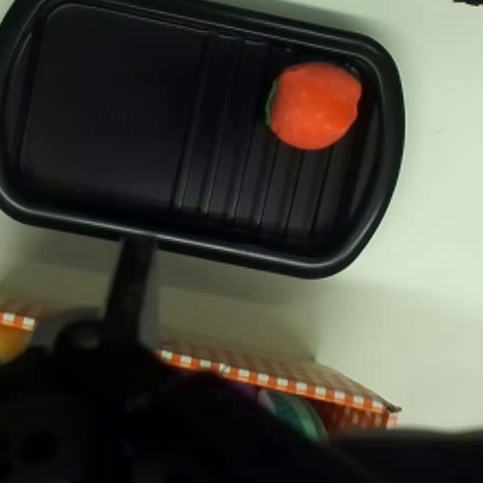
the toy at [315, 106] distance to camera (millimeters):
431
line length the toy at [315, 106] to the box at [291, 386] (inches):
6.1
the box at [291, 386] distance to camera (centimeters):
39.8
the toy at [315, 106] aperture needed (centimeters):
5.3
